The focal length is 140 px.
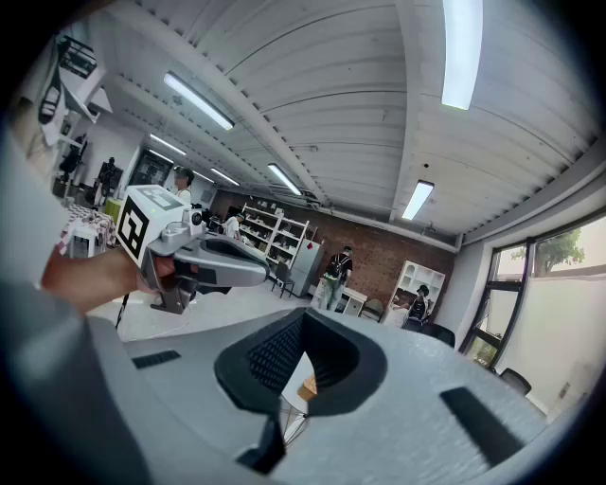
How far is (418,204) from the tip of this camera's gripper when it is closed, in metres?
2.494

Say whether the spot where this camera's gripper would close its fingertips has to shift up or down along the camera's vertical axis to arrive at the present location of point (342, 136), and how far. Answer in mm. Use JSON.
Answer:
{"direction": "up", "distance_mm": 1479}

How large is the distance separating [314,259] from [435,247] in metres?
3.233

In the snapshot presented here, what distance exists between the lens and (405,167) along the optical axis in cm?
148.7

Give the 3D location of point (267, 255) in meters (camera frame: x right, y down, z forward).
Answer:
(-1.190, 0.581, 4.565)

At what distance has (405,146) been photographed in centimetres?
118.8

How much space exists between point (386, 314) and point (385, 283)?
91.1 centimetres

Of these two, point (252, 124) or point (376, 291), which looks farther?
point (376, 291)

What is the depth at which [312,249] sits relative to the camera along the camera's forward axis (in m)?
3.881

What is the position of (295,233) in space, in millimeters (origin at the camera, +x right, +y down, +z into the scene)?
(-273, -139, 4866)

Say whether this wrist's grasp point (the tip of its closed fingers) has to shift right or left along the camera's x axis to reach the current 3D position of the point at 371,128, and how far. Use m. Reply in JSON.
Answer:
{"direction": "right", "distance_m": 0.829}

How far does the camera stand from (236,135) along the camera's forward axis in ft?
8.624

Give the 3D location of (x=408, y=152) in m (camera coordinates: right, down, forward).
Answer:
(1.173, -0.959, 1.246)

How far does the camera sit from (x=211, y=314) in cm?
171.9

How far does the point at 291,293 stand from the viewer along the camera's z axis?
3.734 metres

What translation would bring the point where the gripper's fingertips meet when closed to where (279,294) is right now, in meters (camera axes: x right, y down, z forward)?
(-0.623, 1.430, 3.456)

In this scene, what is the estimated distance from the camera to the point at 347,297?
12.005 ft

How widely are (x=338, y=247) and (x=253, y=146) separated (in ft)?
11.520

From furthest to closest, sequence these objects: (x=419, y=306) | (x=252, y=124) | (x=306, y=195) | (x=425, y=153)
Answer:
(x=306, y=195), (x=419, y=306), (x=252, y=124), (x=425, y=153)

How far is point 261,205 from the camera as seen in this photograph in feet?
17.362

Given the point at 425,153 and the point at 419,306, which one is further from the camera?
the point at 419,306

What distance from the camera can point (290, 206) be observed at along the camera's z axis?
5.329 metres

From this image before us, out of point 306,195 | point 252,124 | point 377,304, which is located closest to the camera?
point 252,124

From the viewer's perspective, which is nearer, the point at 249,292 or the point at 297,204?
the point at 249,292

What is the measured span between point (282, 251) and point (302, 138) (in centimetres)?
329.6

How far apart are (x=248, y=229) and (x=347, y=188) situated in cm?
389.4

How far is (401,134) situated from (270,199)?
5018 millimetres
